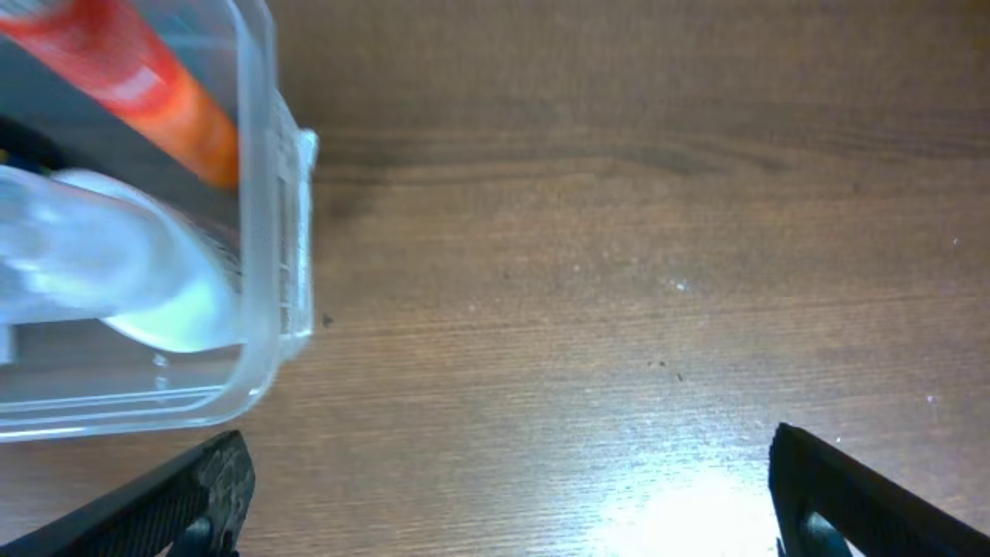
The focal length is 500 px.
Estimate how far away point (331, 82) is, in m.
0.247
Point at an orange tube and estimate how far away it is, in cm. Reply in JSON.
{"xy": [90, 37], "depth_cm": 12.5}
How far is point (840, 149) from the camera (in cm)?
27.7
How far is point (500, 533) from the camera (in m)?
0.239
